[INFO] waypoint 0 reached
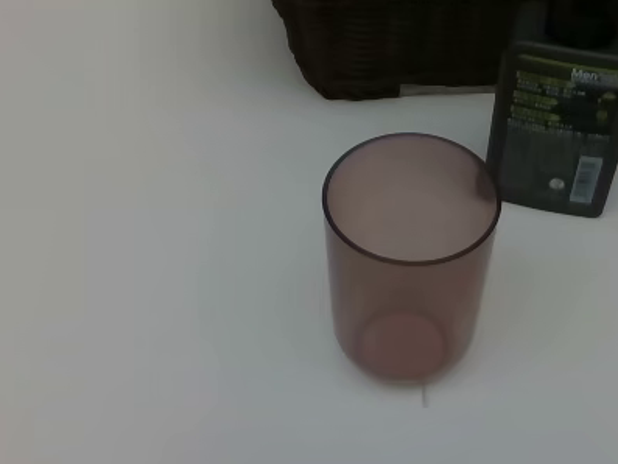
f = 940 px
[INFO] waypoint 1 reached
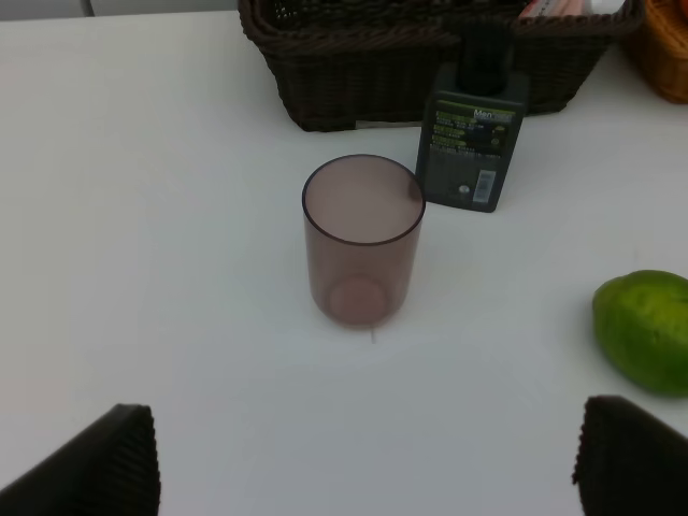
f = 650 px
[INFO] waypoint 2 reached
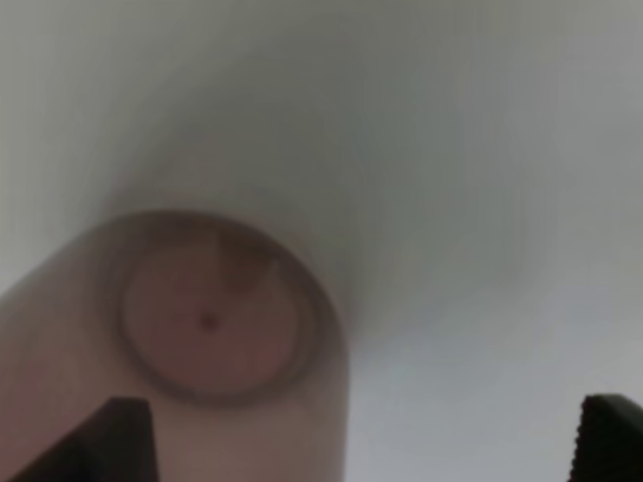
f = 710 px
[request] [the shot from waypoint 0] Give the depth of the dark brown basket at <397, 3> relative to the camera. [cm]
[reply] 47.3 cm.
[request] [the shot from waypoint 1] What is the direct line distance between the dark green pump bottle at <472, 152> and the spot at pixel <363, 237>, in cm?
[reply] 10.1 cm.
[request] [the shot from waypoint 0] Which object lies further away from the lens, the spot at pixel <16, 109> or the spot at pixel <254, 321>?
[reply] The spot at pixel <16, 109>.
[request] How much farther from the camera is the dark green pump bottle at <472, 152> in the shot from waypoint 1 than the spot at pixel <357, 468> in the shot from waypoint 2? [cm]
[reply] 26.6 cm.
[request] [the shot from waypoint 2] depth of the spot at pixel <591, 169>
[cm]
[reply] 13.7 cm.
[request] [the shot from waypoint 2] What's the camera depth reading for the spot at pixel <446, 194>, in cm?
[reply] 14.2 cm.
